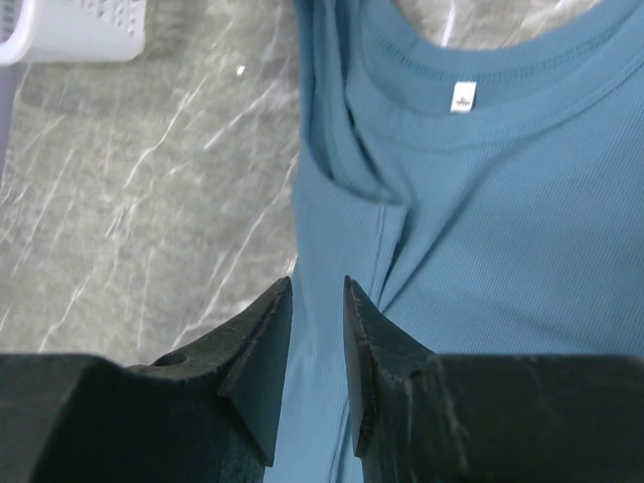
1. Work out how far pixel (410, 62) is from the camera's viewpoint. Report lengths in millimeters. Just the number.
233
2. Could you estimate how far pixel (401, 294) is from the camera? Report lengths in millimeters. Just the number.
241
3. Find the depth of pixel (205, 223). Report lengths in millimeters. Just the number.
316
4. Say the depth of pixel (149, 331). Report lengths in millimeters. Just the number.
353
